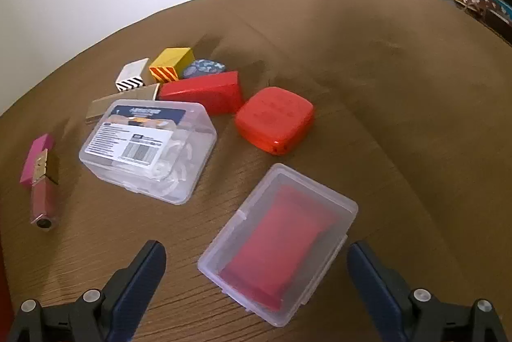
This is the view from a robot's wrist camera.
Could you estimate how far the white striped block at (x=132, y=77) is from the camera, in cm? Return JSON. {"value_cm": 23.5}
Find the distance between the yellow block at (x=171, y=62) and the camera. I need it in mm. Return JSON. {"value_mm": 226}
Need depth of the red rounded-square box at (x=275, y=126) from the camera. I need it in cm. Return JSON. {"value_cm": 18.5}
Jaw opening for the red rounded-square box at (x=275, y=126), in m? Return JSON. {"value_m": 0.054}
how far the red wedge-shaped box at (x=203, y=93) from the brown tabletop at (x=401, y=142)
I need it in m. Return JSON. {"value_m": 0.169}
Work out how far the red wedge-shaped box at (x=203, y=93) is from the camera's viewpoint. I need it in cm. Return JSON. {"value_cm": 20.4}
